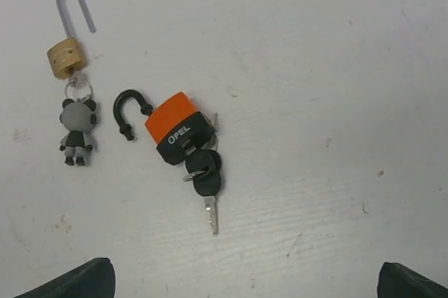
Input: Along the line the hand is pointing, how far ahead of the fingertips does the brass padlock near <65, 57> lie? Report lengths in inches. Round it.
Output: roughly 11 in
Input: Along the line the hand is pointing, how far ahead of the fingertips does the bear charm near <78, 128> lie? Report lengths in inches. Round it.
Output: roughly 8 in
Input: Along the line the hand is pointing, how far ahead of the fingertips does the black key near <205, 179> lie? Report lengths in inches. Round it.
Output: roughly 6 in
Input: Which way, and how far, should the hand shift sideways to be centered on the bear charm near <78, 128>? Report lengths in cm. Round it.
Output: left 15 cm
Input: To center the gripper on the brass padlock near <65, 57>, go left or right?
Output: left
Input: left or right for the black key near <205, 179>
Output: left
